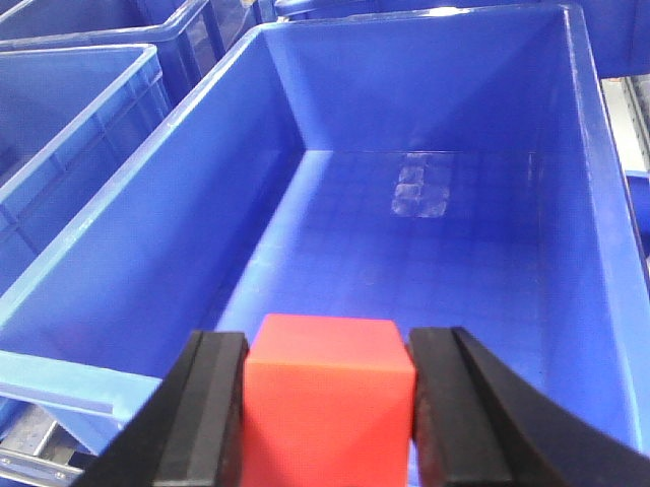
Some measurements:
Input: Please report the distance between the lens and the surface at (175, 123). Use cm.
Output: around 44.4 cm
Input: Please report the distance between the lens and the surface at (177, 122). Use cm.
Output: around 44.5 cm
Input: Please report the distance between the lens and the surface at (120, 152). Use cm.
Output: around 53.1 cm
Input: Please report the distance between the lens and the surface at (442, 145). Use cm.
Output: around 62.8 cm
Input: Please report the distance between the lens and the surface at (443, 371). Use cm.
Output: around 9.4 cm
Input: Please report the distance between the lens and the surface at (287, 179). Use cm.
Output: around 64.5 cm
